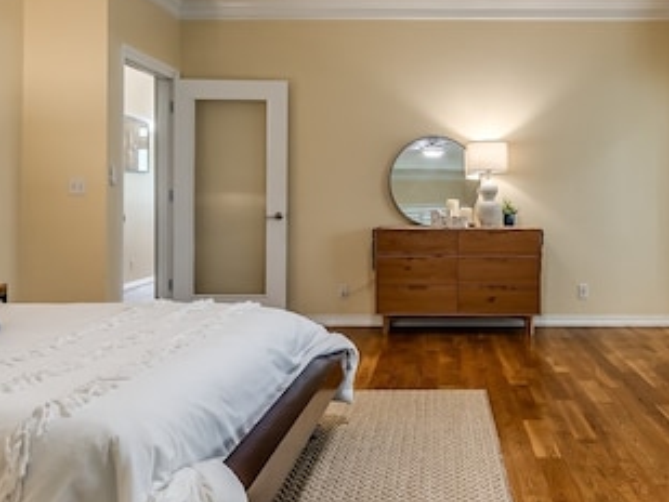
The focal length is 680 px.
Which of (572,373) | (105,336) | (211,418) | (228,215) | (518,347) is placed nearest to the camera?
(211,418)

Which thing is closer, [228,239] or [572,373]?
[572,373]

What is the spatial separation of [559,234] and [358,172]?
5.77 feet

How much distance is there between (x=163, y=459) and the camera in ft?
5.24

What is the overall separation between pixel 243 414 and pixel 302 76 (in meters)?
4.13

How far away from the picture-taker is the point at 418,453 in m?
2.87

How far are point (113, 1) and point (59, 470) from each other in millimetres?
3980

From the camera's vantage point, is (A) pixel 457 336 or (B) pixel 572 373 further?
(A) pixel 457 336

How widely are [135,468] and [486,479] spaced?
1516 millimetres

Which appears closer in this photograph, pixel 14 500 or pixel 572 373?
pixel 14 500

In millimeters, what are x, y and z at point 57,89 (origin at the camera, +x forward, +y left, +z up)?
(4729, 1780, 1069)

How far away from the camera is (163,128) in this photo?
5.83 m

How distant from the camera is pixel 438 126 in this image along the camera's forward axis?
5.60m

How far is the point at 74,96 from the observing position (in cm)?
471

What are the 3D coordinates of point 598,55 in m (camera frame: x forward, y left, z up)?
(5.32, -2.18, 1.62)

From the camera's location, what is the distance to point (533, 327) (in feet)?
17.9

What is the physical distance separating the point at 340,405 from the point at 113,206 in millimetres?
2278

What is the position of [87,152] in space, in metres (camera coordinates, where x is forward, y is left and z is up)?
(4.72, 1.58, 0.66)

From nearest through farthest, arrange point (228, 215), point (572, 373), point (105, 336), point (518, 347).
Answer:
point (105, 336)
point (572, 373)
point (518, 347)
point (228, 215)

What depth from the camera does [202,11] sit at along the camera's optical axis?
227 inches

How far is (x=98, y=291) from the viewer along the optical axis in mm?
4803

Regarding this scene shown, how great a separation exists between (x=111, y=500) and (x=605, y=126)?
4.93 meters

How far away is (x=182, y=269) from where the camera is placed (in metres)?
5.89
